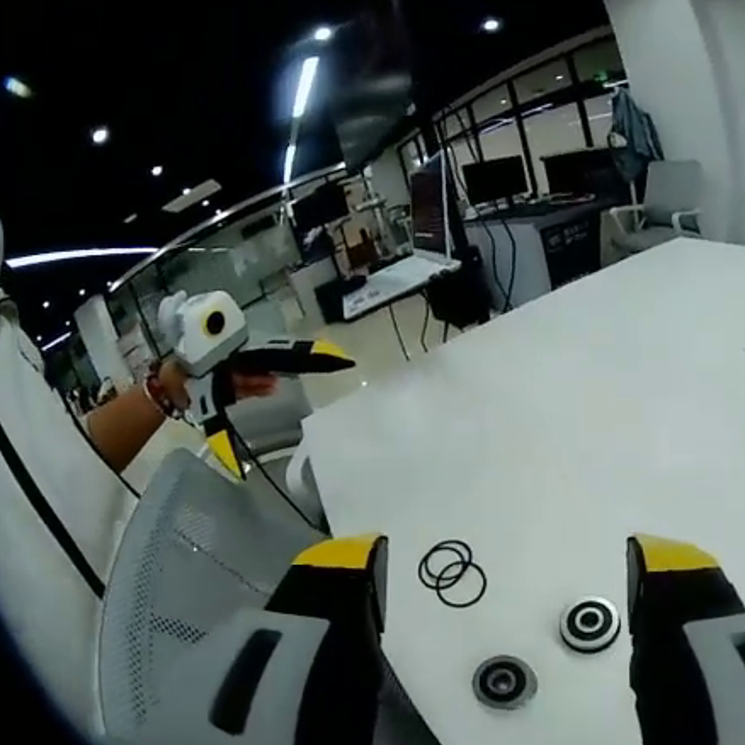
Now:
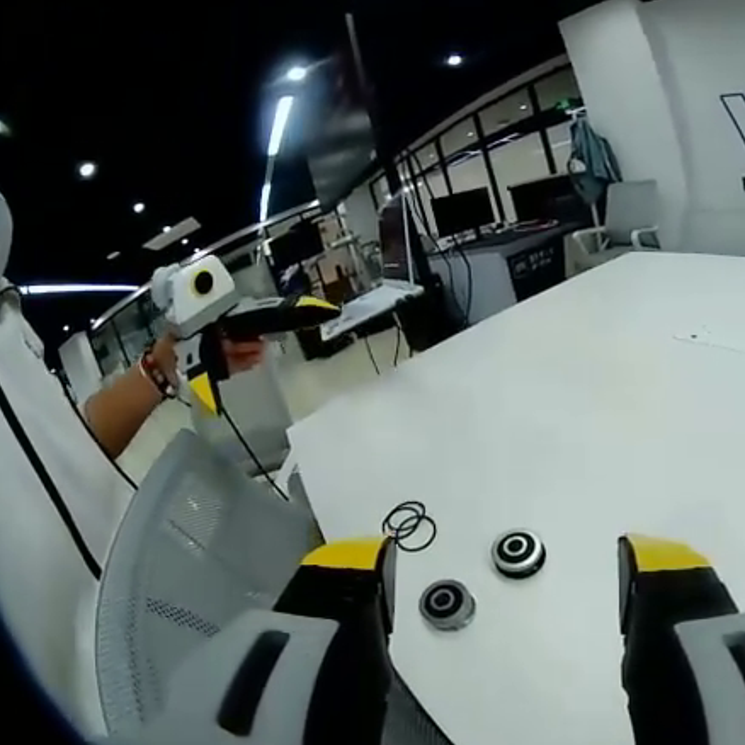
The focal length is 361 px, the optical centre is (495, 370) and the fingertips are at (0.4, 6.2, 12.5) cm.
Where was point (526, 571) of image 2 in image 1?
[599, 647]
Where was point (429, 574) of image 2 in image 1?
[482, 643]
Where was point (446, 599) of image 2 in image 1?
[506, 681]
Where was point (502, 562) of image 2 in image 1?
[572, 636]
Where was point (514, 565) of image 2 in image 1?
[586, 642]
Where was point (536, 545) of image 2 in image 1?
[614, 619]
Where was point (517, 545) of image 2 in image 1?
[592, 618]
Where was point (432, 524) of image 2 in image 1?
[481, 575]
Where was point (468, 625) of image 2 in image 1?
[528, 704]
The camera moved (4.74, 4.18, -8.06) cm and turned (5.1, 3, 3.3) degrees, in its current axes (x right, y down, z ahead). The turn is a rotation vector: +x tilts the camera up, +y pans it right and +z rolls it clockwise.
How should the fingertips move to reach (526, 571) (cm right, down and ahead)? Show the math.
In image 1: (599, 647)
Lens distortion: too large to triangulate
Depth ≈ 25.2 cm
Right of the camera ≈ 2.5 cm
Down from the camera ≈ 15.8 cm
From the fingertips = (right, down, depth) - fingertips = (2.5, 15.8, 25.2) - (0.4, 6.2, 12.5) = (2.1, 9.6, 12.7) cm
Is that point where the fingertips would close? no
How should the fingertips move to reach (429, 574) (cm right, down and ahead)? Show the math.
In image 1: (482, 643)
Lens distortion: too large to triangulate
Depth ≈ 27.8 cm
Right of the camera ≈ -5.8 cm
Down from the camera ≈ 17.9 cm
From the fingertips = (right, down, depth) - fingertips = (-5.8, 17.9, 27.8) - (0.4, 6.2, 12.5) = (-6.2, 11.7, 15.3) cm
Is that point where the fingertips would close? no
